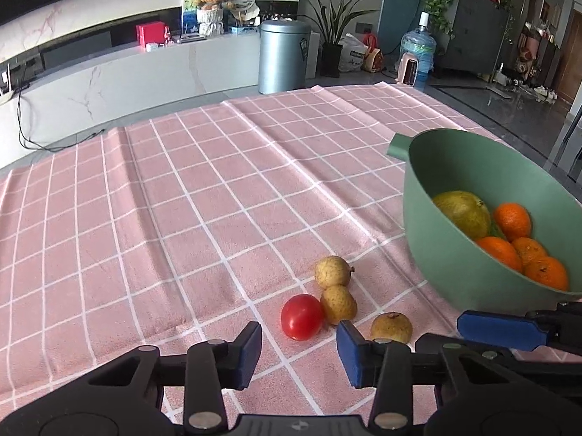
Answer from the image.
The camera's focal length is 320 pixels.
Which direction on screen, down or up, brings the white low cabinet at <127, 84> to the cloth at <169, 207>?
Down.

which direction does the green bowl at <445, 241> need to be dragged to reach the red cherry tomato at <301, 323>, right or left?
Left.

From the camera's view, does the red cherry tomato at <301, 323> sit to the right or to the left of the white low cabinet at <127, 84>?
Right.

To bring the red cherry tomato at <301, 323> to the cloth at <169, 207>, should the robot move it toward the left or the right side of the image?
Left.

